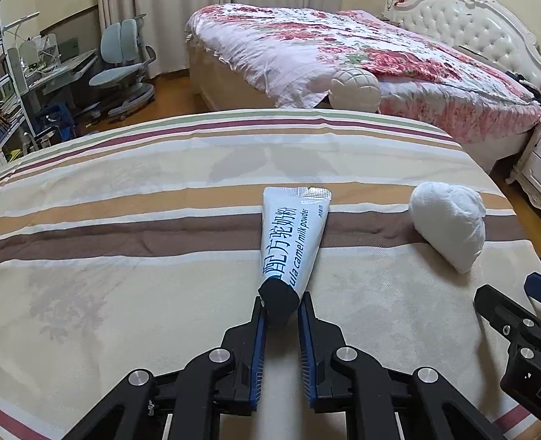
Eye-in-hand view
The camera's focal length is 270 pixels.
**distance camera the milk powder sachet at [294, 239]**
Roughly 0.128 m from the viewpoint.

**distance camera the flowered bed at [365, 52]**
Roughly 0.518 m from the viewpoint.

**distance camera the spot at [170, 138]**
Roughly 0.246 m from the viewpoint.

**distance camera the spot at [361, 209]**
Roughly 0.175 m from the viewpoint.

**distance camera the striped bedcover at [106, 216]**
Roughly 0.174 m from the viewpoint.

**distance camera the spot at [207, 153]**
Roughly 0.222 m from the viewpoint.

